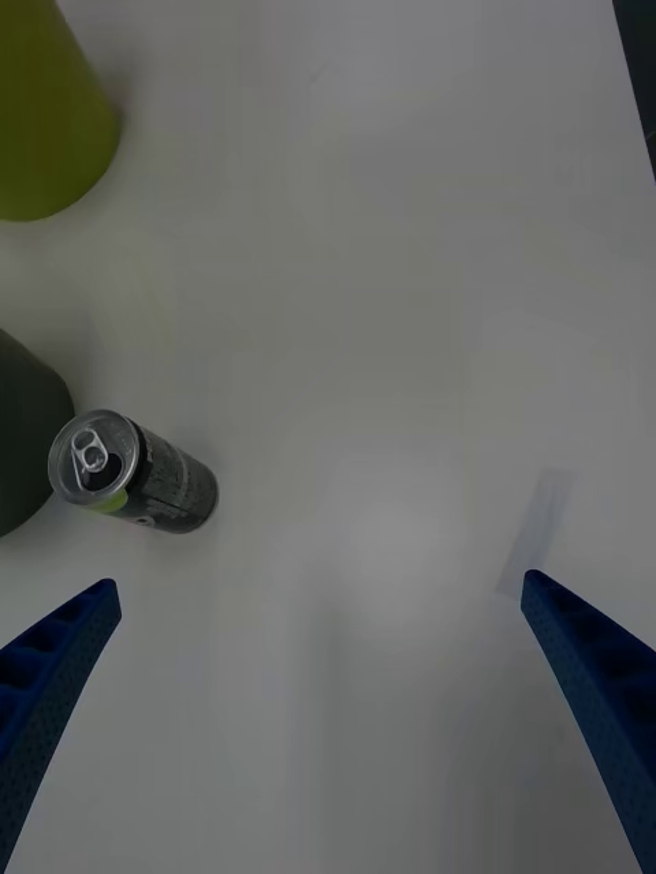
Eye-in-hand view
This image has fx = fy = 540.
Question: Tell me how wide the can near (133,475) is. In m, please.
Answer: 0.050 metres

Question: How far does the camera sit from the can near (133,475)? In m, please.
Answer: 0.270 metres

Question: Let me know the depth of the gray bin near (26,437). In m, please.
Answer: 0.353 metres

